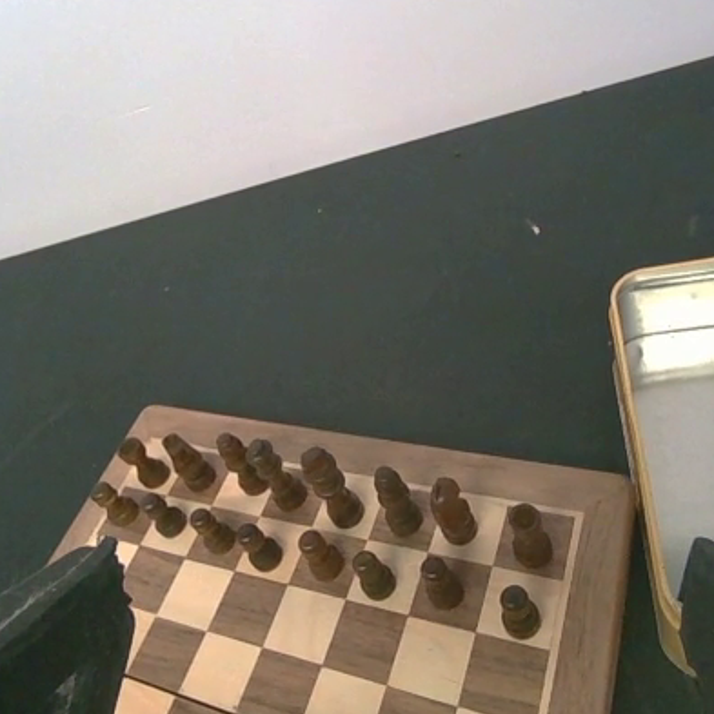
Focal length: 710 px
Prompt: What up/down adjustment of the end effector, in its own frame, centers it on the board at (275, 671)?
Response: In the end effector's frame, the vertical correction needed to align with the board at (275, 671) is 19.2 cm down.

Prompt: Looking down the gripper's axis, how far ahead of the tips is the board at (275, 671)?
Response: Ignoring sideways offset, the board at (275, 671) is ahead of the fingertips along the gripper's axis by 14.0 cm.

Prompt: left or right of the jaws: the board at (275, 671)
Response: The side of the gripper that the board at (275, 671) is on is the left.

